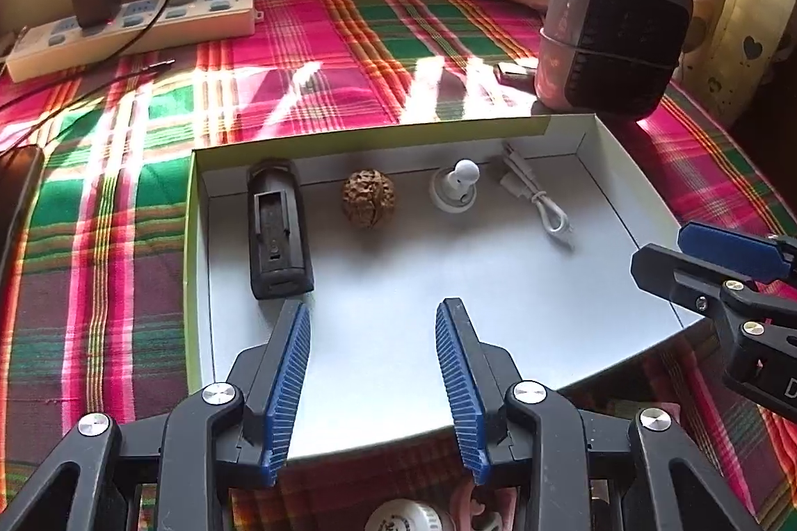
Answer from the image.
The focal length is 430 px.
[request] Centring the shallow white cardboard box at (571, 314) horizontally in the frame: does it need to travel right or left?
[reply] Left.
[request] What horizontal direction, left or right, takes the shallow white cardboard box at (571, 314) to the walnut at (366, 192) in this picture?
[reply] Left.
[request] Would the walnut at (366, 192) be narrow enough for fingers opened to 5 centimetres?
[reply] Yes.
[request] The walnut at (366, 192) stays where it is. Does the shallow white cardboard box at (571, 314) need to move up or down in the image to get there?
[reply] Up.
